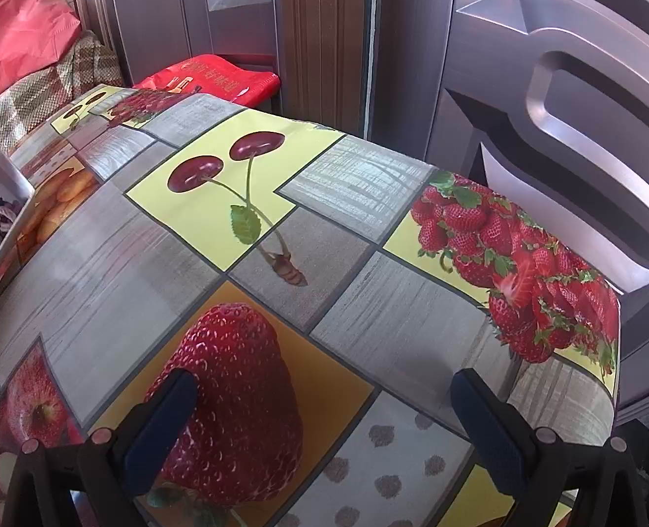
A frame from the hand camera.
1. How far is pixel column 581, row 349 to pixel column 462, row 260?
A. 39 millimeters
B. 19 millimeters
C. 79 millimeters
C. 79 millimeters
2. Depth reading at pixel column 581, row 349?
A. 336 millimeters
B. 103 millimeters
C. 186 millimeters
B. 103 millimeters
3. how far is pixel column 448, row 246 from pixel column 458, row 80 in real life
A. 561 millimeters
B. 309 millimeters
B. 309 millimeters
